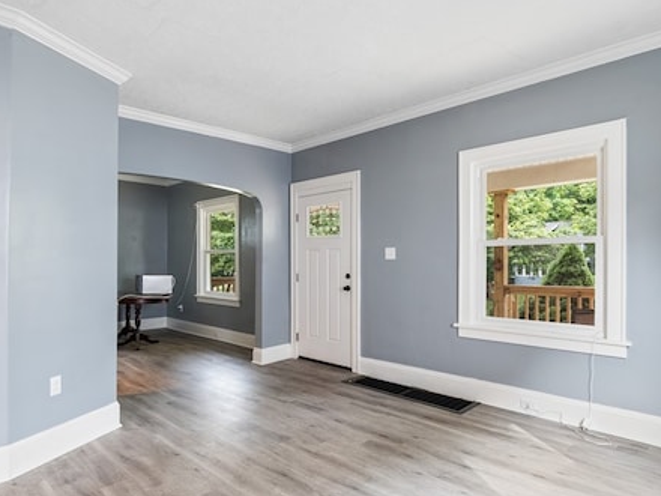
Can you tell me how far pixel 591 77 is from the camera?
10.4 ft

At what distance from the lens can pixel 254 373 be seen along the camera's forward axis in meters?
4.59

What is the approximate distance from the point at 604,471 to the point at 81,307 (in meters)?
3.33

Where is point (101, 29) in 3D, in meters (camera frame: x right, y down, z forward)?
(-1.38, -1.31, 2.57)

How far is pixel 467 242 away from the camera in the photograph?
12.4 feet

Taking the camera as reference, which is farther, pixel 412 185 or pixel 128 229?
pixel 128 229

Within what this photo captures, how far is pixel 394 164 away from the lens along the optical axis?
14.2 feet

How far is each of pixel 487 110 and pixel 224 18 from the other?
223 cm

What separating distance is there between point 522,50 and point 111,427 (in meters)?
3.85

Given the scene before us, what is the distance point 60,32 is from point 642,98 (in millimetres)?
3674

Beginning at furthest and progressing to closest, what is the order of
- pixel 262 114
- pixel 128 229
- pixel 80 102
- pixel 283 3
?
pixel 128 229 > pixel 262 114 > pixel 80 102 > pixel 283 3

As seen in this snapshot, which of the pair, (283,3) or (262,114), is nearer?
(283,3)

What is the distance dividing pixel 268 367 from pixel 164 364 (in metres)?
1.24

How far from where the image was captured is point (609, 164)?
308cm

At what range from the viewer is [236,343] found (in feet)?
20.5

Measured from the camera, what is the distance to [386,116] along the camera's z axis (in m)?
4.31

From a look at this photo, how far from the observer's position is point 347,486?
2.32m

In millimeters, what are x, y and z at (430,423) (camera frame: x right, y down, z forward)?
(729, 1295, 3250)

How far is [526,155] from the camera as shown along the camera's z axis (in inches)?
137

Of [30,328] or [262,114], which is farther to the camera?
[262,114]

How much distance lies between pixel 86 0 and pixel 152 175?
1.93m

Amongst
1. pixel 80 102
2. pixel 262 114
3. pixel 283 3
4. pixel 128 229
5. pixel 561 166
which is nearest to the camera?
pixel 283 3

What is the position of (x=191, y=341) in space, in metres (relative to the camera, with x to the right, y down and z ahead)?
(-2.08, 1.40, 6.36)
